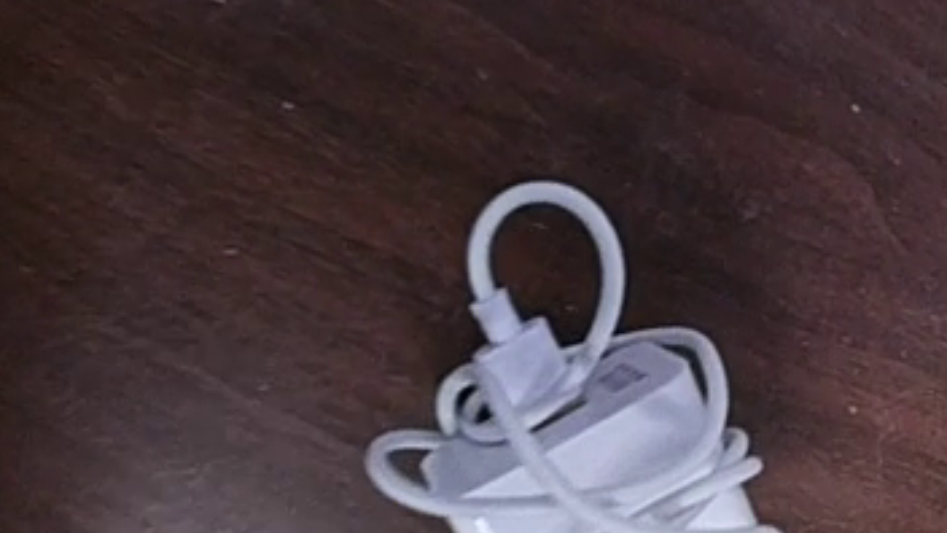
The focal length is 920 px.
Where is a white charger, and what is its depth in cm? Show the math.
Position in the image: (590, 469)
Opposite edges: (447, 518), (723, 372)
Span in pixels = sqrt((723 - 447)**2 + (518 - 372)**2) = 312 px
Real span ~ 5.4 cm
Depth = focal length * real span / span in pixels = 920 * 5.4 / 312 = 15.9 cm
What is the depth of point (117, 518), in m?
0.173
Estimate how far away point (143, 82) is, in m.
0.178
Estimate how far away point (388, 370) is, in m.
0.184
